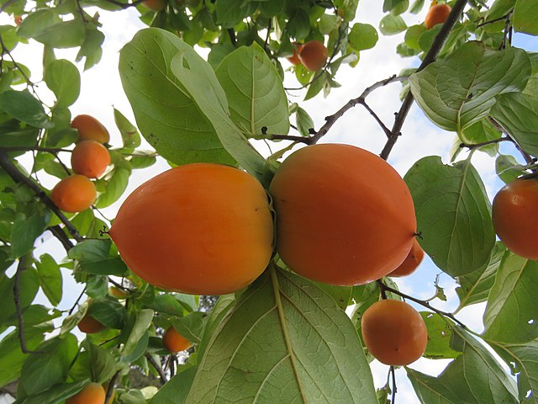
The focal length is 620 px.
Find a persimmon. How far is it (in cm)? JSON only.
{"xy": [196, 230], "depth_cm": 28.3}
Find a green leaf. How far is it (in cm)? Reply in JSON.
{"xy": [168, 101], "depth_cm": 35.4}
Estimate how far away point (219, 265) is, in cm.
28.8
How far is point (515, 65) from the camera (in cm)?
38.7
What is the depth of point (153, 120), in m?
0.36
